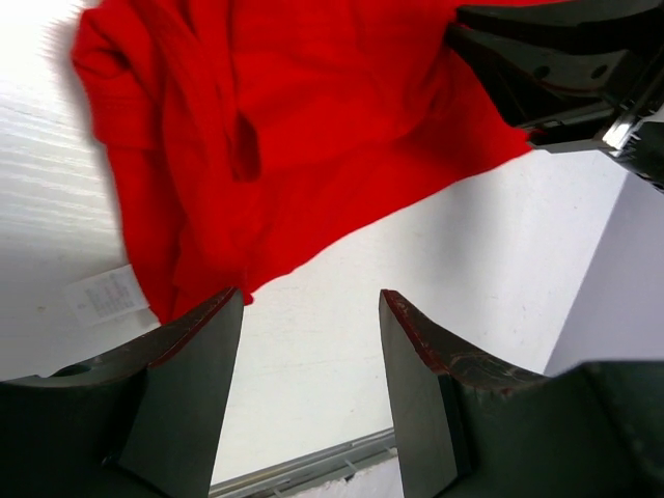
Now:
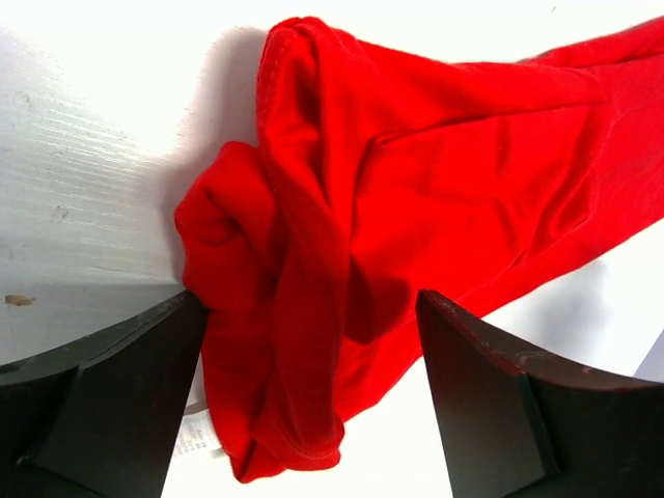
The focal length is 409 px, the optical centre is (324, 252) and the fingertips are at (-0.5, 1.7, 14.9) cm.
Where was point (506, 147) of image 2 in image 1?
[362, 22]
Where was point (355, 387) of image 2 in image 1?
[263, 244]
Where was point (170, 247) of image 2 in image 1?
[78, 103]
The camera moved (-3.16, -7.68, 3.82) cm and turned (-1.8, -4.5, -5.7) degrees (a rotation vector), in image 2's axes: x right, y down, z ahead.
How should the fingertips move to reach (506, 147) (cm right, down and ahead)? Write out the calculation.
Match in image 1: (362, 22)
Lens distortion: small
Corrected for the turn = (362, 22) rotated by (1.8, 4.5, 5.7) degrees = (420, 8)
Shift in y = 8 - 147 = -139 px
Pixels from centre = 8 - 252 = -244 px
Depth = (focal length · move down - pixels from centre · move ahead) / shift = (409 · (-7.68) - (-244) · 3.82) / (-139) = (-3141.12 - (-932.08)) / (-139) = -2209.04 / (-139) = 15.9 cm
Right of the camera = (x - centre x) · depth / focal length = (506 - 324) · 15.9 / 409 = 7.1 cm
Down from the camera = (y - centre y) · depth / focal length = (147 - 252) · 15.9 / 409 = -4.1 cm
From the fingertips = (right, down, depth) - fingertips = (7.1, -4.1, 15.9) - (-0.5, 1.7, 14.9) = (7.6, -5.8, 1.0) cm
Would the fingertips close on that exact spot? no
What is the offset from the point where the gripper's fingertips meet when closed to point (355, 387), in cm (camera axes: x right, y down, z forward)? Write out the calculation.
Match in image 1: (263, 244)
Lens distortion: small
Corrected for the turn = (263, 244) rotated by (1.8, 4.5, 5.7) degrees = (297, 227)
Shift in y = 227 - 387 = -160 px
Pixels from centre = 227 - 252 = -25 px
Depth = (focal length · move down - pixels from centre · move ahead) / shift = (409 · (-7.68) - (-25) · 3.82) / (-160) = (-3141.12 - (-95.5)) / (-160) = -3045.62 / (-160) = 19.0 cm
Right of the camera = (x - centre x) · depth / focal length = (355 - 324) · 19.0 / 409 = 1.4 cm
Down from the camera = (y - centre y) · depth / focal length = (387 - 252) · 19.0 / 409 = 6.3 cm
From the fingertips = (right, down, depth) - fingertips = (1.4, 6.3, 19.0) - (-0.5, 1.7, 14.9) = (1.9, 4.6, 4.1) cm
Would the fingertips close on that exact spot? no
